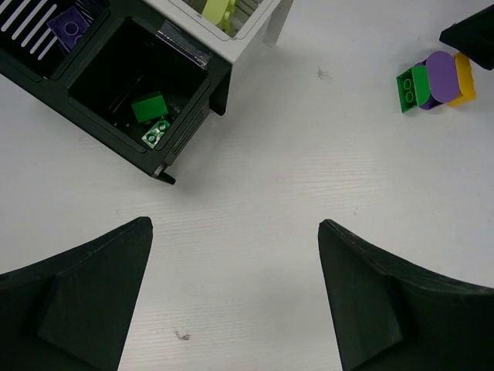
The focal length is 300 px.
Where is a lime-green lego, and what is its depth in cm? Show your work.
Position in the image: (150, 107)
Endpoints: (134, 112), (164, 102)
Span in pixels = sqrt((164 - 134)**2 + (112 - 102)**2) = 32 px
True span ~ 3.1 cm
Distance = focal length * true span / span in pixels = 300 * 3.1 / 32 = 29.1 cm
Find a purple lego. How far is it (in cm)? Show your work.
Position in the image: (69, 26)
Endpoints: (57, 37), (83, 18)
Span in pixels = sqrt((83 - 57)**2 + (37 - 18)**2) = 32 px
True span ~ 3.1 cm
Distance = focal length * true span / span in pixels = 300 * 3.1 / 32 = 29.1 cm
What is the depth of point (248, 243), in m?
0.358
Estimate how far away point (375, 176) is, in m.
0.376
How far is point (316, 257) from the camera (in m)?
0.365
